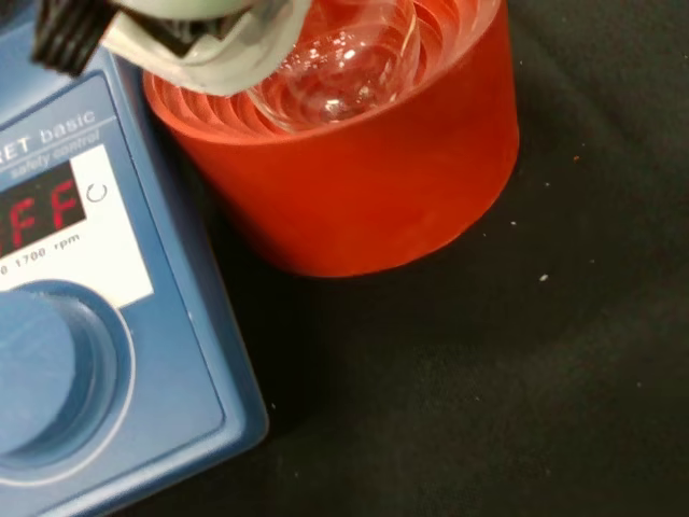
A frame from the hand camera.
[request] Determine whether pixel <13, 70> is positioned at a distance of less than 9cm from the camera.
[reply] no
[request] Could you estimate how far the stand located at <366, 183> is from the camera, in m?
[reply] The camera is 0.150m from the stand located at <366, 183>.
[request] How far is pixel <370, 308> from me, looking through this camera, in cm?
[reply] About 16.8cm.
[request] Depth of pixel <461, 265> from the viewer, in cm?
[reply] It's roughly 16.8cm from the lens.
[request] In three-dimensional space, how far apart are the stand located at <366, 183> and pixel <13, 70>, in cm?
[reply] It comes to 9.1cm.
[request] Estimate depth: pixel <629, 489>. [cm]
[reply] Approximately 12.7cm.
